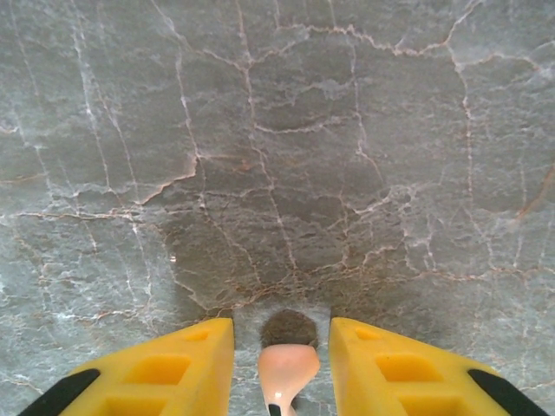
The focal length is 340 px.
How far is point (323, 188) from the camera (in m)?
0.079
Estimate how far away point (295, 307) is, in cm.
9.0
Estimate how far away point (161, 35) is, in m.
0.069
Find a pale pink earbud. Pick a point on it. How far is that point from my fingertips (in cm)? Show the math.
Where the fingertips would meet: at (282, 332), depth ≈ 9.3 cm
Pale pink earbud: at (288, 366), depth ≈ 8.8 cm
Forward = object depth - fingertip depth = 8.8 - 9.3 = -0.5 cm
Right of the fingertips ≈ 0.2 cm
Down from the fingertips ≈ 0.7 cm
Total distance = sqrt(forward^2 + right^2 + down^2) = sqrt((-0.5)^2 + 0.2^2 + 0.7^2) = 0.9 cm
